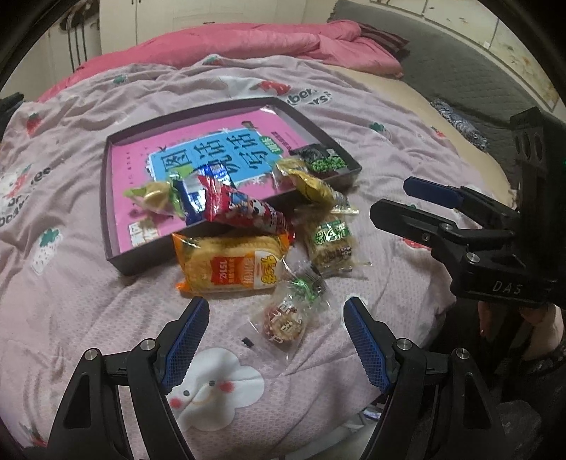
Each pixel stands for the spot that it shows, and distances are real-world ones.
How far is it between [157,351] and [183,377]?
0.017 m

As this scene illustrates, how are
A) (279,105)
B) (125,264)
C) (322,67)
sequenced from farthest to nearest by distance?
(322,67) > (279,105) > (125,264)

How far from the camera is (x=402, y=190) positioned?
0.903 ft

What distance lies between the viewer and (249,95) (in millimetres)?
375

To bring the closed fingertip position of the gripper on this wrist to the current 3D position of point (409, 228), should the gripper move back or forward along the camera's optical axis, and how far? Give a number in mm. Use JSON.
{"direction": "back", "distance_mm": 24}

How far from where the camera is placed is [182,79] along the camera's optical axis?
0.382 meters

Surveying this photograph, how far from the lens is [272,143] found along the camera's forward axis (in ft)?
0.982

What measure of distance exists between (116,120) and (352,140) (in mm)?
453

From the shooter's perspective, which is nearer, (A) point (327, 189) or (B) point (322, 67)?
(A) point (327, 189)

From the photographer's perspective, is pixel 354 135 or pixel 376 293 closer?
pixel 376 293

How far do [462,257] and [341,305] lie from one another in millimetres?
132

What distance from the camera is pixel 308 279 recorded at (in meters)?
0.172

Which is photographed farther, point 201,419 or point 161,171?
point 161,171

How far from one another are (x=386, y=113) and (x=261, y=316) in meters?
0.527

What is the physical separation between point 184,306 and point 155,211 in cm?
9.7

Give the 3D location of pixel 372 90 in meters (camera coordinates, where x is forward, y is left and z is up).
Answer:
(0.476, -0.272, 0.438)

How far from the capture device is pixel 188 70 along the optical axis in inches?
15.65

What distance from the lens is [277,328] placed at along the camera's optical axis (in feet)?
0.489

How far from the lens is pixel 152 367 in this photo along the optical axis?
0.061 metres

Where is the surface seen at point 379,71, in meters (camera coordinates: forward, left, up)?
(0.866, -0.577, 0.980)

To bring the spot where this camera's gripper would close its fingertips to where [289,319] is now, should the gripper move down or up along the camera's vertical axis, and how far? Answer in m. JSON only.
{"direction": "down", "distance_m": 0.021}

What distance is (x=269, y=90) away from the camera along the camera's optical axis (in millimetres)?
373

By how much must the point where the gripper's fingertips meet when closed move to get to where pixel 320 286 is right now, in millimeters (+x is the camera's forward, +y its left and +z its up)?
(47, -36, -2)

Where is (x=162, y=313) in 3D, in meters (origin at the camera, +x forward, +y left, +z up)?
(0.158, 0.097, -0.060)

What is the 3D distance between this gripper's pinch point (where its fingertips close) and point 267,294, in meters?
0.057

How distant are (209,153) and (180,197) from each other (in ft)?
0.337

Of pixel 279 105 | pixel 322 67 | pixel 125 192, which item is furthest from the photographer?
pixel 322 67
